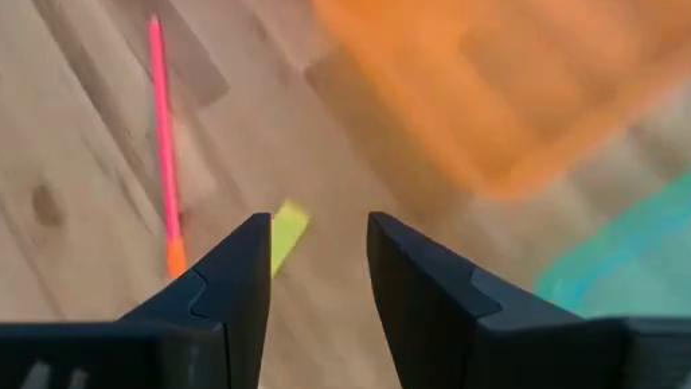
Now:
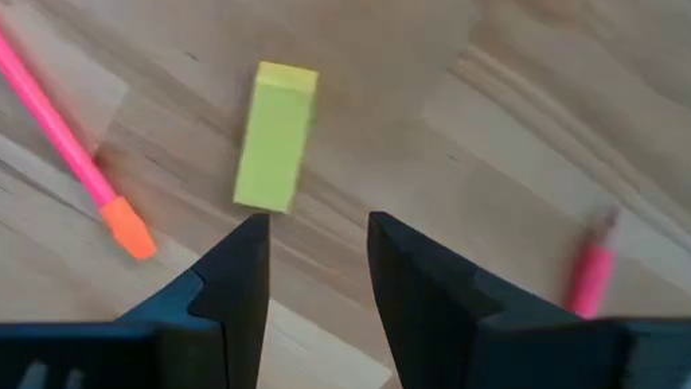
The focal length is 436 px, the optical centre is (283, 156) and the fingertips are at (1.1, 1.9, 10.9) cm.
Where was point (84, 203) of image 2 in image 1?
[159, 235]
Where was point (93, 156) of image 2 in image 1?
[179, 212]
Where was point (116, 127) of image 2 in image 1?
[199, 202]
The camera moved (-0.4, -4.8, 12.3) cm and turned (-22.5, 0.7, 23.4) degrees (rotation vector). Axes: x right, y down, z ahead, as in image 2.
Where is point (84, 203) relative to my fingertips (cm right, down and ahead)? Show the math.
Match in image 1: (159, 235)
Lens distortion: small
Corrected for the turn = (159, 235) rotated by (22.5, -0.7, -23.4) degrees = (162, 110)
Parallax in y = 110 - 203 = -93 px
Pixels from centre = 110 - 156 = -46 px
Depth = (focal length × move down - pixels from centre × move ahead) / parallax = (436 × (-4.8) - (-46) × 12.3) / (-93) = (-2092.8 - (-565.8)) / (-93) = -1527 / (-93) = 16.4 cm
Right of the camera = (x - centre x) × depth / focal length = (84 - 283) × 16.4 / 436 = -7.5 cm
Down from the camera = (y - centre y) × depth / focal length = (203 - 156) × 16.4 / 436 = 1.8 cm
Offset = (right, down, depth) - fingertips = (-7.5, 1.8, 16.4) - (1.1, 1.9, 10.9) = (-8.6, -0.1, 5.5) cm
If I closed now, would that point be between the fingertips? no
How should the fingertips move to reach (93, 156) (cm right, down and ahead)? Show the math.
Match in image 1: (179, 212)
Lens distortion: small
Corrected for the turn = (179, 212) rotated by (22.5, -0.7, -23.4) degrees = (169, 82)
Parallax in x = 169 - 93 = 76 px
Pixels from centre = 169 - 283 = -114 px
Depth = (focal length × move right - pixels from centre × move ahead) / parallax = (436 × (-0.4) - (-114) × 12.3) / 76 = (-174.4 - (-1402.2)) / 76 = 1227.8 / 76 = 16.2 cm
Right of the camera = (x - centre x) × depth / focal length = (93 - 283) × 16.2 / 436 = -7.1 cm
Down from the camera = (y - centre y) × depth / focal length = (156 - 156) × 16.2 / 436 = 0.0 cm
Offset = (right, down, depth) - fingertips = (-7.1, 0.0, 16.2) - (1.1, 1.9, 10.9) = (-8.2, -1.9, 5.3) cm
If I closed now, would that point be between the fingertips? no
